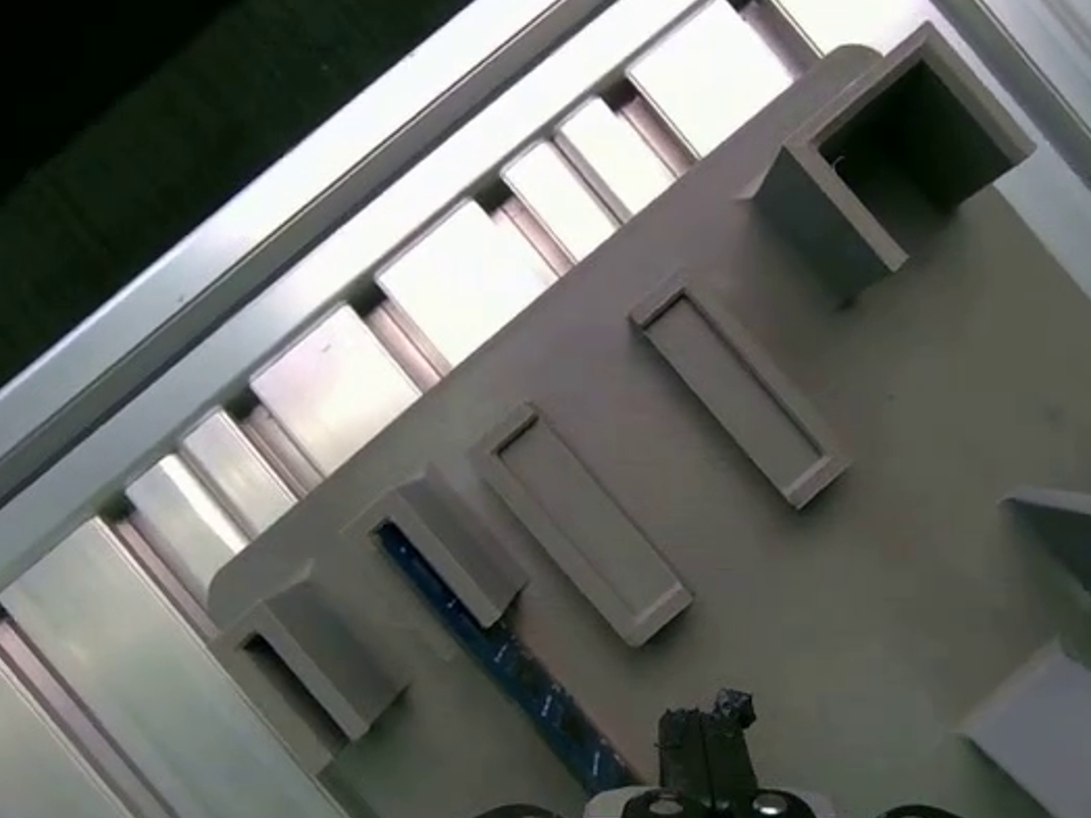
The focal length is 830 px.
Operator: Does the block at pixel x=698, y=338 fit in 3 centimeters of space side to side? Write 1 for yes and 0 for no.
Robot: 1
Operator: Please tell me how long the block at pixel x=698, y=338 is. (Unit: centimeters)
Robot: About 5.8 centimeters.
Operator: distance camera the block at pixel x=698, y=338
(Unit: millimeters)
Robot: About 185 millimeters.
